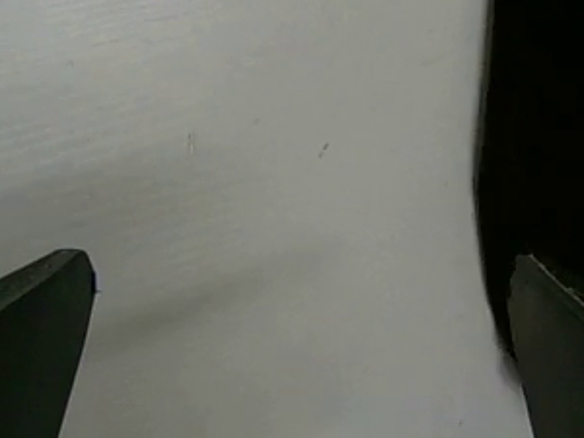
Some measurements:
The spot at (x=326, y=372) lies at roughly 0.32 m from the camera.
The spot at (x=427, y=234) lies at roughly 0.32 m from the camera.
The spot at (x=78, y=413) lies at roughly 0.28 m from the camera.
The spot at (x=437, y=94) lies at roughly 0.31 m from the camera.
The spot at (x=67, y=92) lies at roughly 0.25 m from the camera.
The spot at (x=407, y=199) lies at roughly 0.31 m from the camera.
